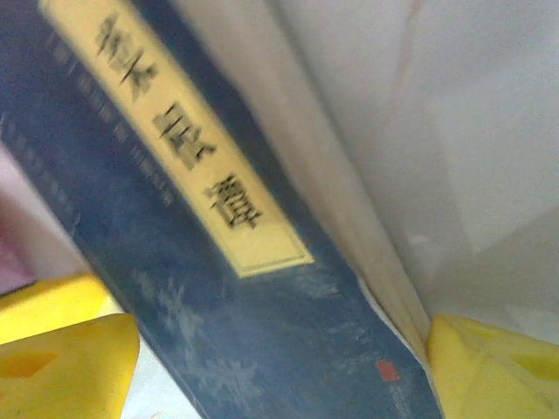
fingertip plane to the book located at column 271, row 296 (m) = 0.018
